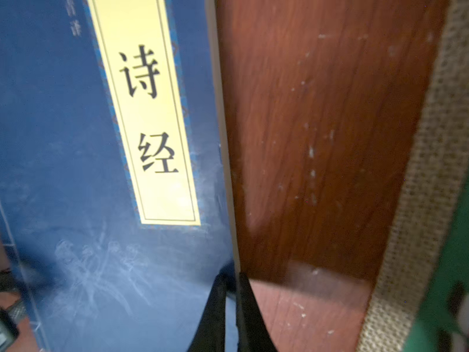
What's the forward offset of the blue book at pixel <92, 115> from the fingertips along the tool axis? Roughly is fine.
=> 2 cm.
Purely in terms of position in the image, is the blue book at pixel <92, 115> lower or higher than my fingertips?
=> Higher.
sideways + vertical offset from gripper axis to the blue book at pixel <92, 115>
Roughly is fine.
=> Left 6 cm, up 7 cm.
